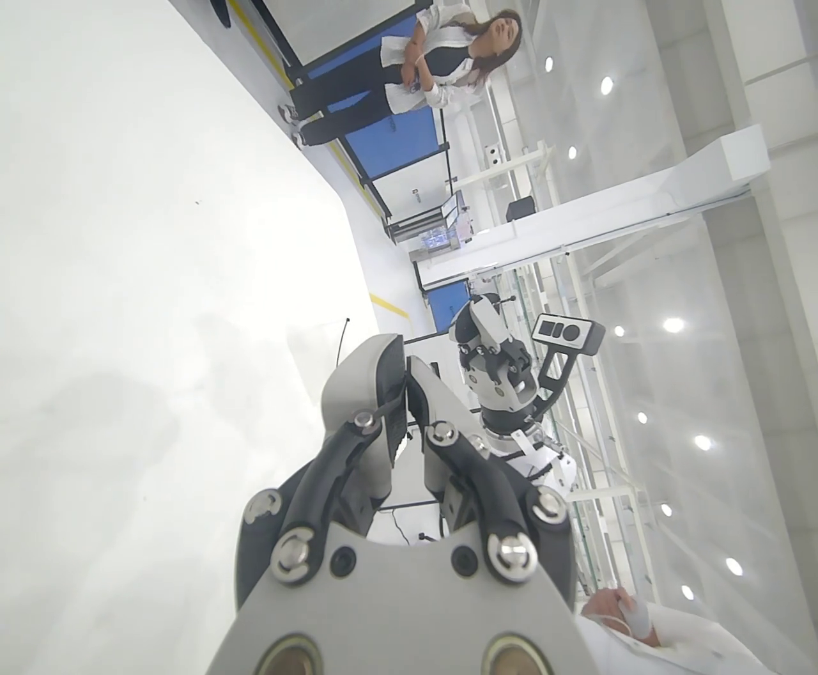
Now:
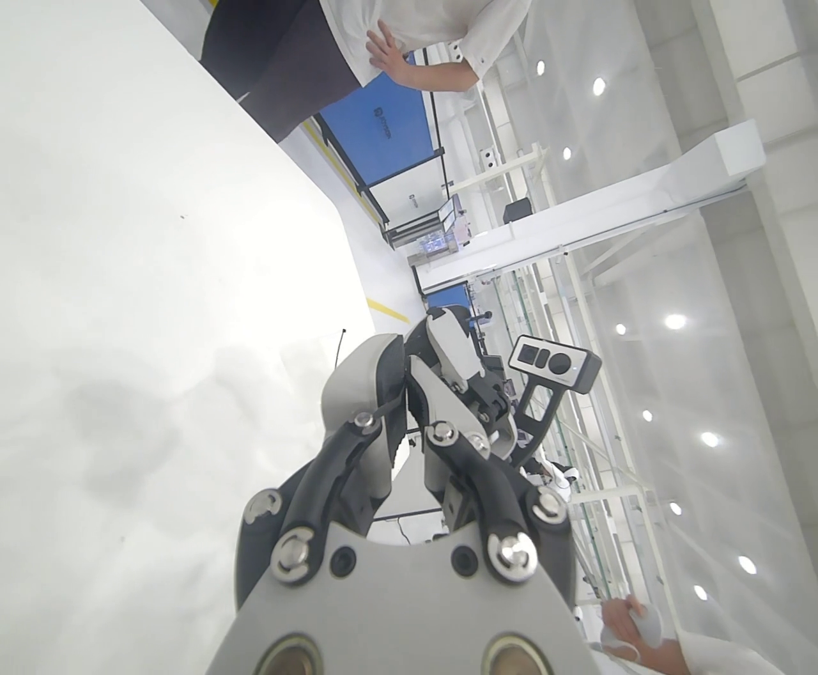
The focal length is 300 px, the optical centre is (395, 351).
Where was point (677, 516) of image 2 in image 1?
[667, 517]
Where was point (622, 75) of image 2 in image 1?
[630, 75]
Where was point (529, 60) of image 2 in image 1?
[537, 56]
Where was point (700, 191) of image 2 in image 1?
[704, 195]
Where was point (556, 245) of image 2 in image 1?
[558, 244]
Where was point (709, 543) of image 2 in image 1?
[698, 544]
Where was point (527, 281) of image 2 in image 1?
[528, 280]
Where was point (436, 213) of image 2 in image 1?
[438, 209]
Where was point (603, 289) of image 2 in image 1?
[603, 291]
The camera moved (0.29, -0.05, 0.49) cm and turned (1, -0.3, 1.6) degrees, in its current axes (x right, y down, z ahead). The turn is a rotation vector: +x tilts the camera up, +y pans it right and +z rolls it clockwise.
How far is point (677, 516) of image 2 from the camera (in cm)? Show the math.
In image 1: (667, 517)
Lens distortion: too large to triangulate
Depth ≈ 338.2 cm
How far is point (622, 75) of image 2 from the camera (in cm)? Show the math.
In image 1: (630, 75)
Lens distortion: too large to triangulate
Depth ≈ 250.3 cm
